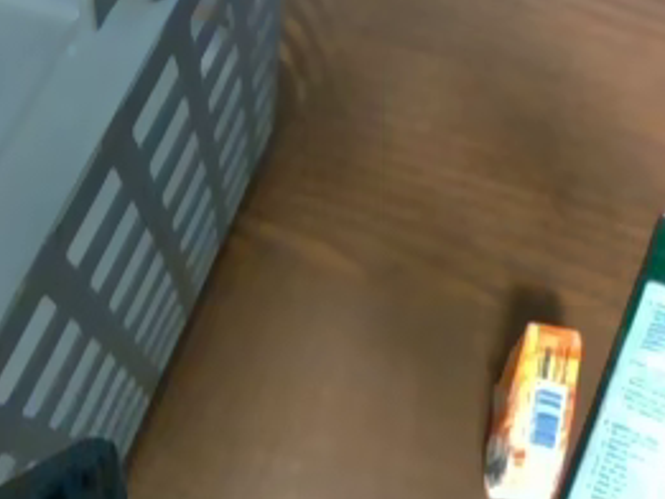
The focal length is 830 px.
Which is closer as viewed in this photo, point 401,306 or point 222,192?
point 222,192

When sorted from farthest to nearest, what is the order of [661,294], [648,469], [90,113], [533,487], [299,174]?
[299,174] → [661,294] → [648,469] → [533,487] → [90,113]

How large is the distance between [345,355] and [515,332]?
8.8 cm

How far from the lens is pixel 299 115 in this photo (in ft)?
1.542

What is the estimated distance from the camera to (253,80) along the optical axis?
33.7cm

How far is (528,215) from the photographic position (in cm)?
44.4

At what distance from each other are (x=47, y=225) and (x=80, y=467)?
0.095 metres

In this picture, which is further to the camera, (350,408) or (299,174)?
(299,174)

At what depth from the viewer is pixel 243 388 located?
1.378ft

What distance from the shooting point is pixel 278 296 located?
43.4 centimetres

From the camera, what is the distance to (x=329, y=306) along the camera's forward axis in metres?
0.432

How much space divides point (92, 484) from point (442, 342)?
0.335m

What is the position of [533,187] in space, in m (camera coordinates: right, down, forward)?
(0.112, -0.035, 0.449)

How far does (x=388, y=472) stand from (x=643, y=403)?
0.422 feet

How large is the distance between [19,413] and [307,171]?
0.255 meters

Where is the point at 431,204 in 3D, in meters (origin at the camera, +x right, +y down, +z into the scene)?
(0.054, -0.024, 0.448)

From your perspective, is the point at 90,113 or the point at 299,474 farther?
the point at 299,474

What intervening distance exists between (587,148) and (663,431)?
162 millimetres

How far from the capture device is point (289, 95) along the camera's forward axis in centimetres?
47.4

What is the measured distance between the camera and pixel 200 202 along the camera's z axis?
327 mm

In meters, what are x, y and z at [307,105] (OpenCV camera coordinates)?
(-0.013, -0.082, 0.472)

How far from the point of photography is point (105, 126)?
0.189 meters

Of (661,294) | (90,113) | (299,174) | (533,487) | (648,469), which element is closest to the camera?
(90,113)
